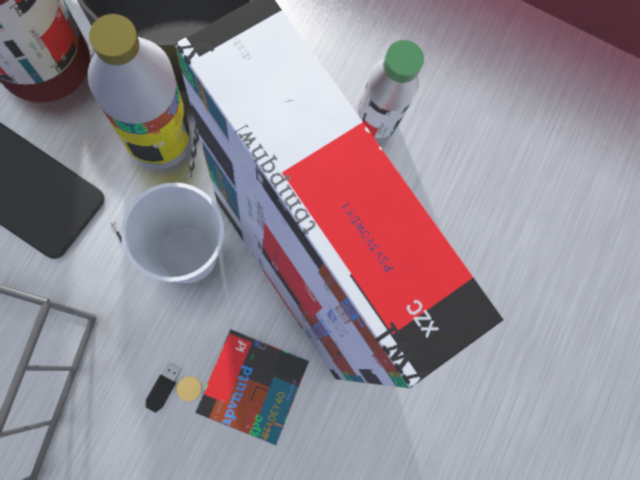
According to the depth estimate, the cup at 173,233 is 585 millimeters from the camera.
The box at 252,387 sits 493 millimeters from the camera.
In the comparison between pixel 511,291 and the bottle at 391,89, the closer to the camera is the bottle at 391,89.
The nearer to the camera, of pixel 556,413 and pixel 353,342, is pixel 353,342.
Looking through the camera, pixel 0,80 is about 573 millimeters away.
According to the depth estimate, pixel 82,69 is 599 millimeters from the camera.
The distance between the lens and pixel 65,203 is 578 millimeters.
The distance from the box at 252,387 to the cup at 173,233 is 171 millimeters.
